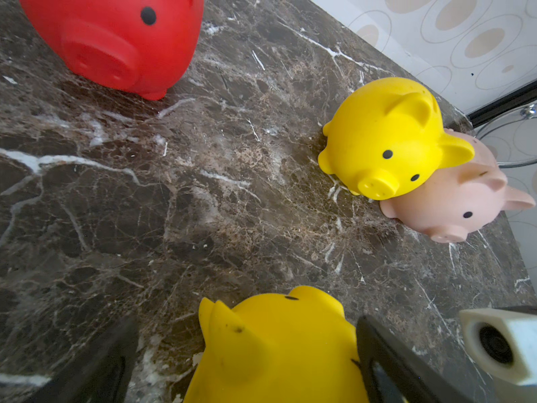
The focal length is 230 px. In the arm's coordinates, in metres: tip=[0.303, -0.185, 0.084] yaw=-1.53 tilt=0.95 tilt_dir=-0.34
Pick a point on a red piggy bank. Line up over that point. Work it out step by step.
Red piggy bank: pixel (125, 44)
Where the gripper would land: (195, 316)
Error right in the image ≈ -0.068 m
Error up in the image ≈ 0.130 m
Image right, in the arm's axes = (cos(yaw), sin(yaw)) = (cos(-1.53), sin(-1.53)) = (0.041, -0.999)
Image up, in the arm's axes = (-sin(yaw), cos(yaw)) = (0.999, 0.041)
Move = error right × image right + error up × image up = -0.068 × (0.041, -0.999) + 0.130 × (0.999, 0.041) = (0.127, 0.073) m
Goal = tip + move = (0.303, -0.185) + (0.127, 0.073) = (0.430, -0.112) m
Length of the move = √(0.127² + 0.073²) = 0.146 m
Lined up before the move (within 0.02 m)? 0.146 ≥ 0.02, so no
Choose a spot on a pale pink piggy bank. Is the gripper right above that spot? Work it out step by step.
Pale pink piggy bank: pixel (465, 193)
Where the gripper would land: (195, 316)
Error right in the image ≈ 0.237 m
Error up in the image ≈ 0.098 m
Image right, in the arm's axes = (cos(yaw), sin(yaw)) = (cos(-1.53), sin(-1.53)) = (0.041, -0.999)
Image up, in the arm's axes = (-sin(yaw), cos(yaw)) = (0.999, 0.041)
Move = error right × image right + error up × image up = 0.237 × (0.041, -0.999) + 0.098 × (0.999, 0.041) = (0.108, -0.233) m
Goal = tip + move = (0.303, -0.185) + (0.108, -0.233) = (0.411, -0.418) m
Length of the move = √(0.108² + (-0.233)²) = 0.257 m
Lined up (within 0.02 m)? 0.257 ≥ 0.02, so no
